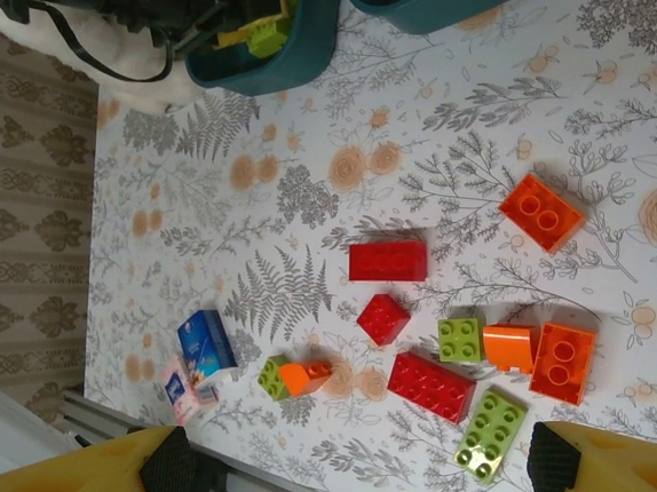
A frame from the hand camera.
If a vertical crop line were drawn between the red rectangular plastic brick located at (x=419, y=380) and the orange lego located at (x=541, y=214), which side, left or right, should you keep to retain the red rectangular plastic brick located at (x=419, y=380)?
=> left
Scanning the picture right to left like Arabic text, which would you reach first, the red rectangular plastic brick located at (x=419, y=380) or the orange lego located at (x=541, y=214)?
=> the orange lego
